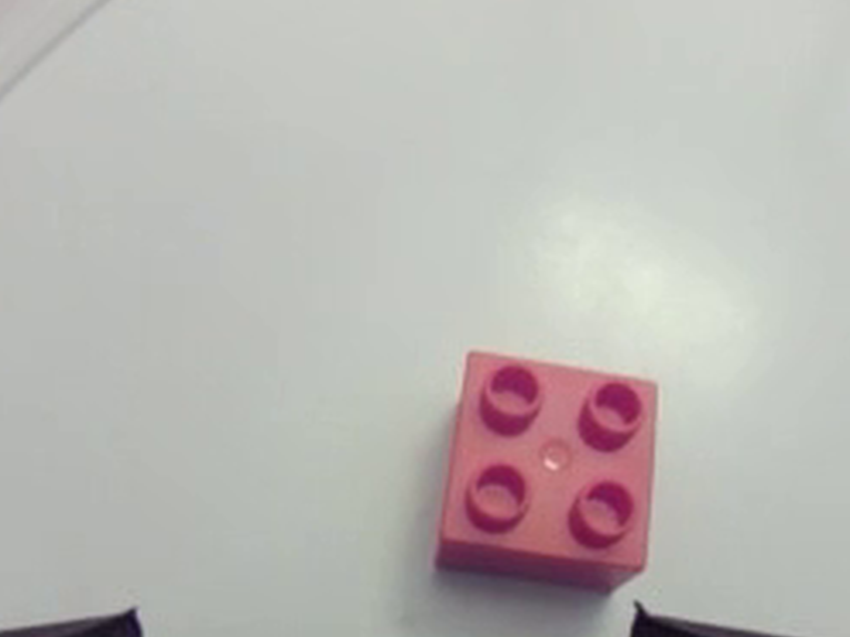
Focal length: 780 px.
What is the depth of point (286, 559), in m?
0.13
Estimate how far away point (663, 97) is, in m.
0.17
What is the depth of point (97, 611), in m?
0.13
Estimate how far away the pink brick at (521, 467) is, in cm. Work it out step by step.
True size: about 3.0 cm
Endpoints: (451, 458), (648, 484)
Size in the image = sqrt((648 - 451)^2 + (484 - 458)^2) = 199 px
Depth = focal length * true size / size in the image = 780 * 3.0 / 199 = 11.8 cm
